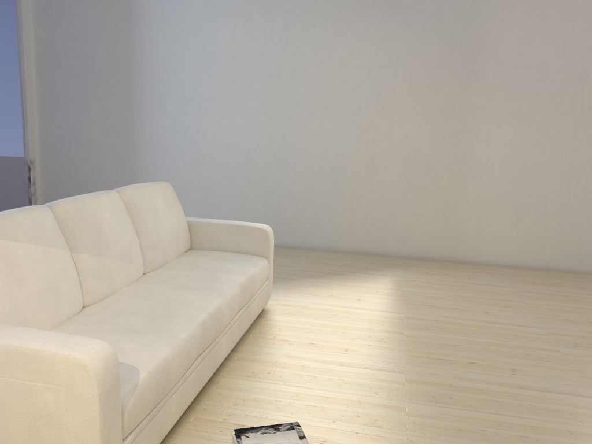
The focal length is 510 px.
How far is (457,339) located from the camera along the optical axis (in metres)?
3.14

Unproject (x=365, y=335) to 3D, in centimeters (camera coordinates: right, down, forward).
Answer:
(42, 69, 313)

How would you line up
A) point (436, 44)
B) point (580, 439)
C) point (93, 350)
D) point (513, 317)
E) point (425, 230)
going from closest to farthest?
1. point (93, 350)
2. point (580, 439)
3. point (513, 317)
4. point (436, 44)
5. point (425, 230)

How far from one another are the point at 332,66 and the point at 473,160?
1605 millimetres

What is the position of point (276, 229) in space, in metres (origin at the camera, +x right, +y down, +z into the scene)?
(-0.20, 0.07, 5.32)

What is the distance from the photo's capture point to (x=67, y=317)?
2.20m

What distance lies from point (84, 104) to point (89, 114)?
12 cm

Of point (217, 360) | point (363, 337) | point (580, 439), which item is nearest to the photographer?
point (580, 439)

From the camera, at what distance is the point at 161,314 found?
2.33m

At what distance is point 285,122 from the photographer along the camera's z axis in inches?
201

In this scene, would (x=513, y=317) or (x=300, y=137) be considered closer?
(x=513, y=317)

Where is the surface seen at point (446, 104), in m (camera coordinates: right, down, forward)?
(1.40, -1.09, 4.78)

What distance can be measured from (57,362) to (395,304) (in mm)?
2641

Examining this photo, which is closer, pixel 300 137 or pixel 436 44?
pixel 436 44

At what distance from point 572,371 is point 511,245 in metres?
2.26

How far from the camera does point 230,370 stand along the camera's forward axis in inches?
103

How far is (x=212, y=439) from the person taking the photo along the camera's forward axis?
2.04m

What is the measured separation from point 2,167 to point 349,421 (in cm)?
467

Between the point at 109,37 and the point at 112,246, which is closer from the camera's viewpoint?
the point at 112,246

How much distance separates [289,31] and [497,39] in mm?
1909

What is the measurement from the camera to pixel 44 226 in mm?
2192

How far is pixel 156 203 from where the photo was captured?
3.16 meters

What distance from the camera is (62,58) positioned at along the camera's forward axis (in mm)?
5458
